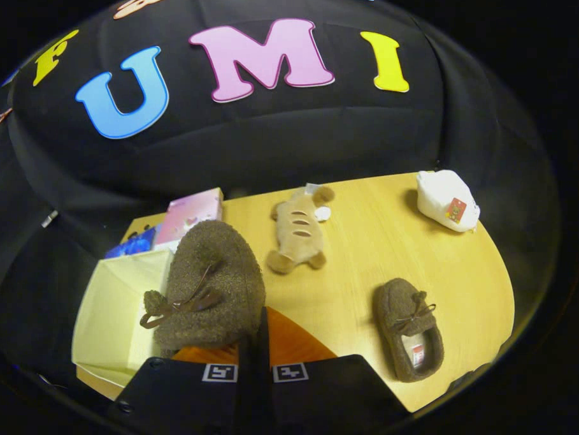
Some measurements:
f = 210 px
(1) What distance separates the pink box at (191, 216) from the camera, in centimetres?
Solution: 45.2 cm
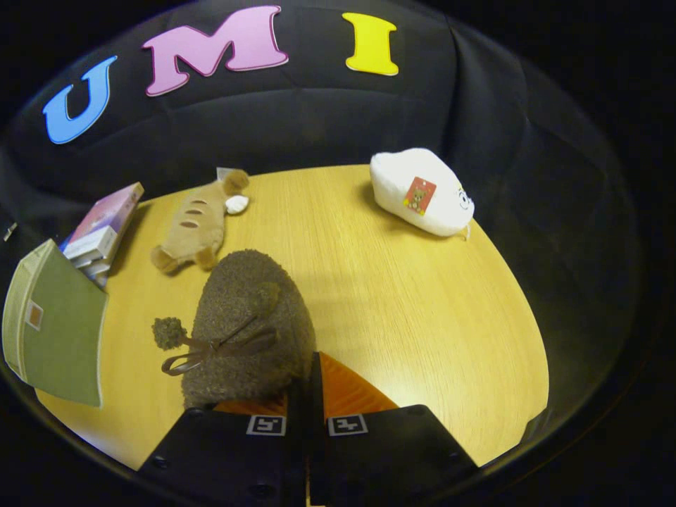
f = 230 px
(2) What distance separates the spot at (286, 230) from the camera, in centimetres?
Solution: 38.6 cm
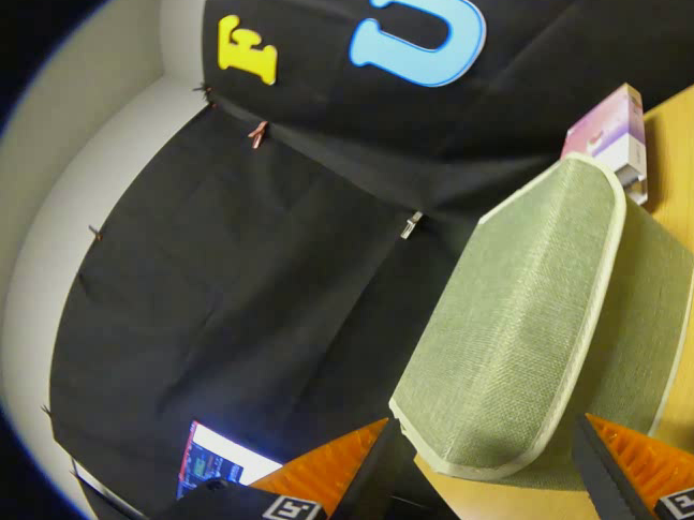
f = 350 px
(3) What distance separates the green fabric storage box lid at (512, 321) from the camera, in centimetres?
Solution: 18.4 cm
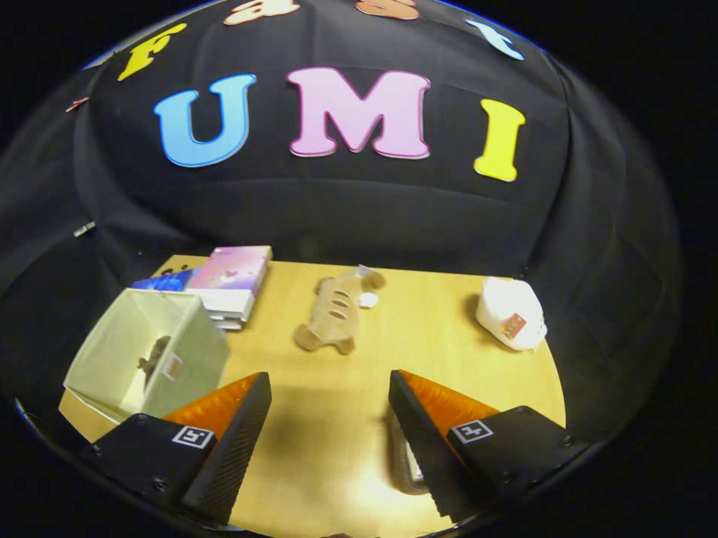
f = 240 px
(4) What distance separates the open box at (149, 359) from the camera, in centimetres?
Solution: 33.3 cm
